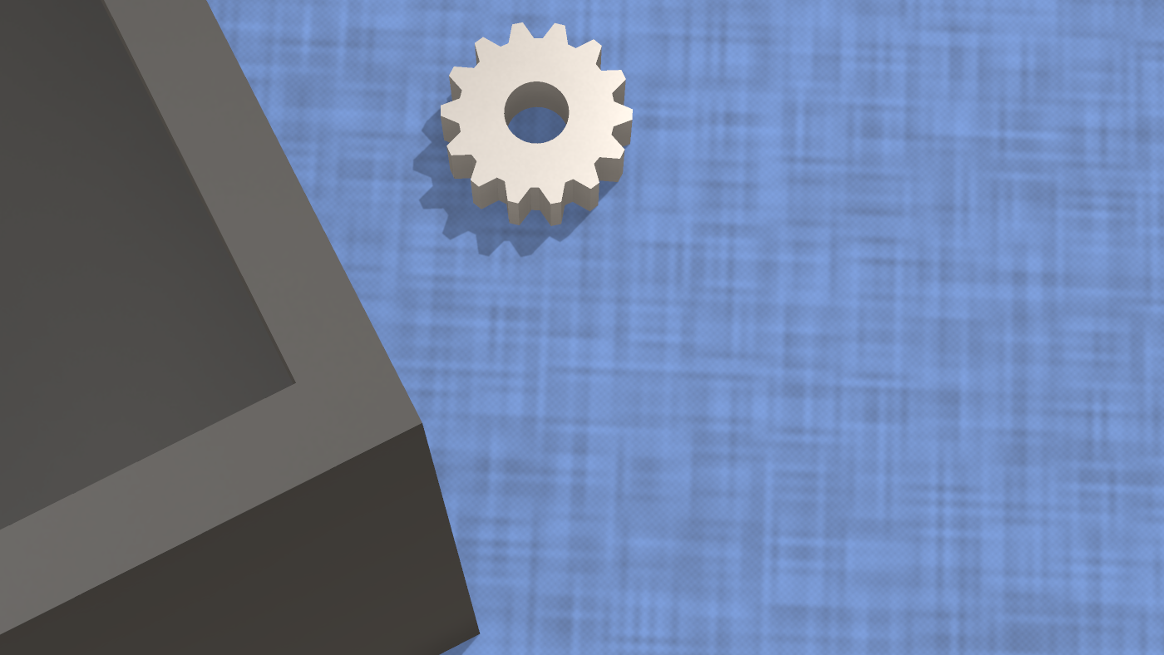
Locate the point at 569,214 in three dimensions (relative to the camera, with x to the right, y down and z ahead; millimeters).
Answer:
(-3, -23, 531)

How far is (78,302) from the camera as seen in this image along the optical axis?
1.714ft

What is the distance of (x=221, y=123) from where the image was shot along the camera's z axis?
305 millimetres

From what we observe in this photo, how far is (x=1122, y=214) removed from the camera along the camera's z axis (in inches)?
20.93

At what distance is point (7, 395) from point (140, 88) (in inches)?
2.71

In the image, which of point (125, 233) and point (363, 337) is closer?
point (363, 337)

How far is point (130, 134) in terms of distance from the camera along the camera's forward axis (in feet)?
1.74

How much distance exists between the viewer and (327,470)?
0.30 m

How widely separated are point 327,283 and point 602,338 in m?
0.23

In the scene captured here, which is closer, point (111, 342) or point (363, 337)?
point (363, 337)

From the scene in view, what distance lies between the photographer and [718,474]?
51.9 centimetres

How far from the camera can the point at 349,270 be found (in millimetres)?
528

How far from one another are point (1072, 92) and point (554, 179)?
0.364 feet

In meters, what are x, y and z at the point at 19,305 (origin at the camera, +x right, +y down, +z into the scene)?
(-0.113, -0.004, 0.522)

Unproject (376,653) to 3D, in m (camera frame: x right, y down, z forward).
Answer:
(-0.037, 0.058, 0.463)

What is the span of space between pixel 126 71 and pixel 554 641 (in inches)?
5.77

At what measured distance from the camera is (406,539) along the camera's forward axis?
1.199ft

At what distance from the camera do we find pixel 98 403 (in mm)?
518

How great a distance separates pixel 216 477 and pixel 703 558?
9.10 inches

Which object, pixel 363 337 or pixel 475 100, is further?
pixel 475 100

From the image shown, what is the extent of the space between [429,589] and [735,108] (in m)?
0.15
